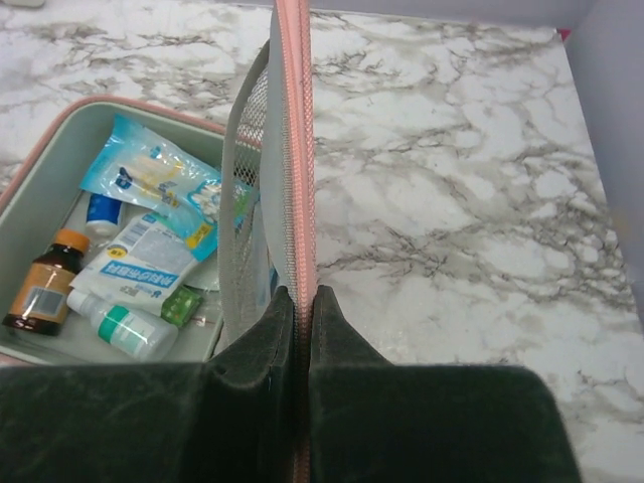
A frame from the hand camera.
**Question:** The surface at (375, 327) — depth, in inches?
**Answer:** ~17 inches.

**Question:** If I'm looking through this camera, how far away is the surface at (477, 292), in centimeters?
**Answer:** ~45 centimeters.

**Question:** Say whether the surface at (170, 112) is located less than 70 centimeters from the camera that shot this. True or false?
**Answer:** True.

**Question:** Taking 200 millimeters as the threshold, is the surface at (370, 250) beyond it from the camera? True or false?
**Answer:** True.

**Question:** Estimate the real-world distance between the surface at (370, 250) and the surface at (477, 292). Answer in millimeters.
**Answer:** ~130 millimeters.

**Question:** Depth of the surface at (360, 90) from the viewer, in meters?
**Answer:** ~0.53 meters.

